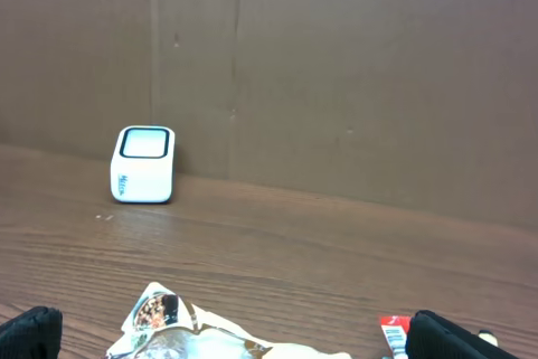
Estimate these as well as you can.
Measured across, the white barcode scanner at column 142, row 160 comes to 8.8 cm.
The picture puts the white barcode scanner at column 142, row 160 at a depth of 53.2 cm.
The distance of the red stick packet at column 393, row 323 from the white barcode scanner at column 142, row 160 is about 38.7 cm.
